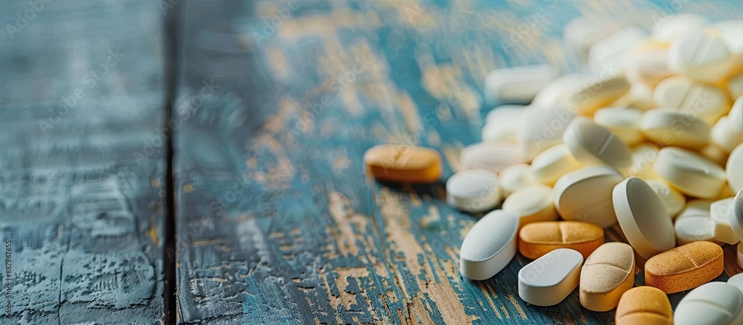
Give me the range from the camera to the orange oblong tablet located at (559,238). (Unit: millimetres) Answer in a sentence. In this image, the depth of the orange oblong tablet located at (559,238) is roughly 206 mm.
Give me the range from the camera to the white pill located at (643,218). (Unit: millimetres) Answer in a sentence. In this image, the depth of the white pill located at (643,218) is roughly 202 mm.
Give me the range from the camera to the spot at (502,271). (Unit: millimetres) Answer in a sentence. In this image, the depth of the spot at (502,271) is roughly 206 mm.
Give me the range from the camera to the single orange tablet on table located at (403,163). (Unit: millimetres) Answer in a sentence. In this image, the depth of the single orange tablet on table located at (403,163) is roughly 236 mm.
